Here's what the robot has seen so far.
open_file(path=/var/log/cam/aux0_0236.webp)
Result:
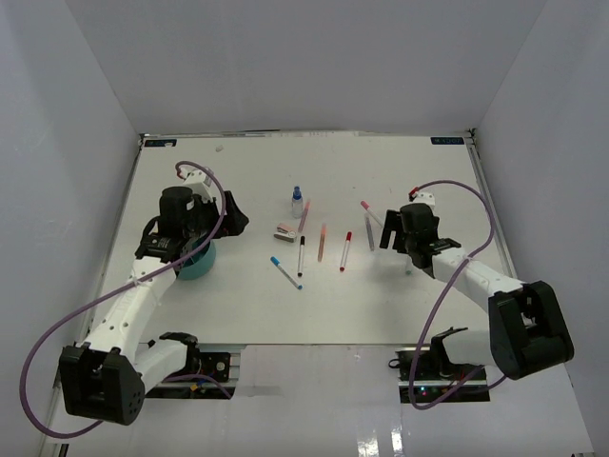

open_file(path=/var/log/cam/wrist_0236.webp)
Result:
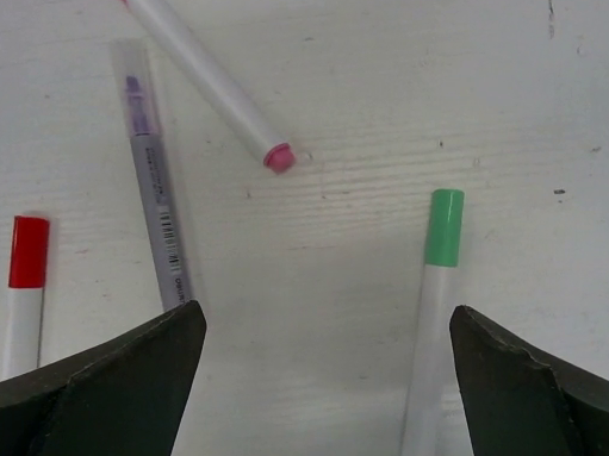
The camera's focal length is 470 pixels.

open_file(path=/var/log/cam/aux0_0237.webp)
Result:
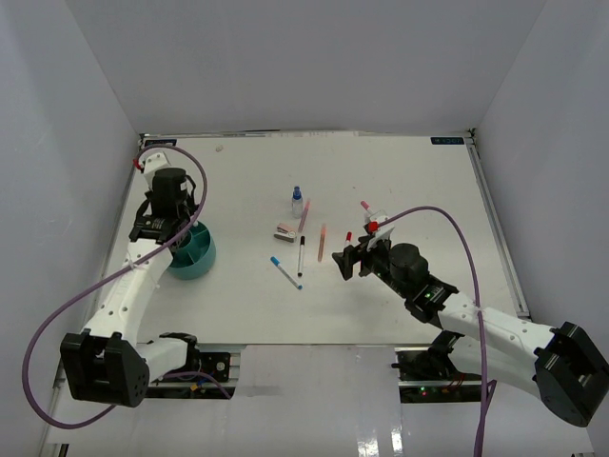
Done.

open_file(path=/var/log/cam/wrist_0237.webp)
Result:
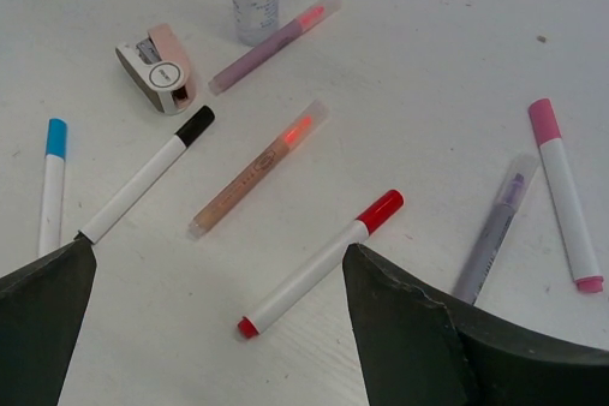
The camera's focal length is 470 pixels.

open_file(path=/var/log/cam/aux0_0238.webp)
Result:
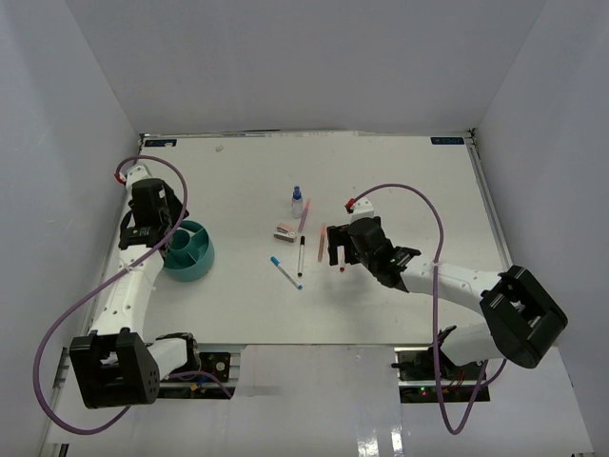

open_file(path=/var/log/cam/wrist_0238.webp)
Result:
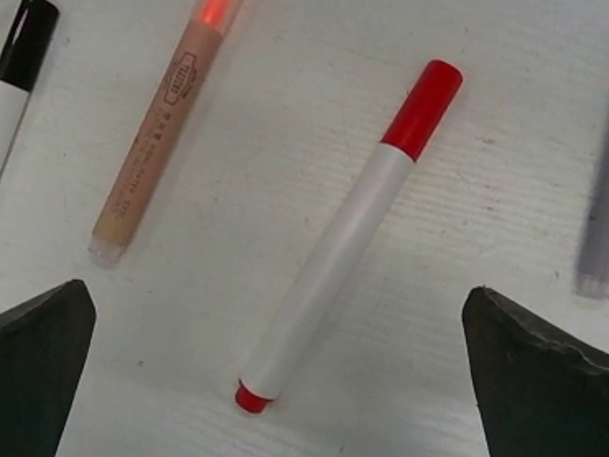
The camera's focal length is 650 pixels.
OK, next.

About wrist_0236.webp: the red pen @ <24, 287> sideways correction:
left 13.1 centimetres
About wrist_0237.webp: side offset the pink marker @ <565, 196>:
right 19.9 centimetres
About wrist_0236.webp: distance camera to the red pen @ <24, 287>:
19.7 centimetres
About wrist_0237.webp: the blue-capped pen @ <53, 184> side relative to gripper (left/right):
left
